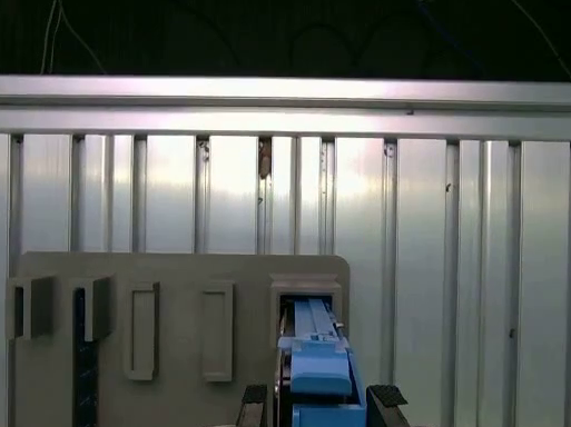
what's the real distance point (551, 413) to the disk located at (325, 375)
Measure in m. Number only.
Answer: 0.243
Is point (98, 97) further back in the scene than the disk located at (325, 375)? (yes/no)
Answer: Yes
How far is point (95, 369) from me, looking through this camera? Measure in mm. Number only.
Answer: 266
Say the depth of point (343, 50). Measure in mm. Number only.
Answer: 1130
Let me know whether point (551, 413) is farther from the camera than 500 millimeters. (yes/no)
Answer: No
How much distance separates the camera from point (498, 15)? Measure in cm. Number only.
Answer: 112.5
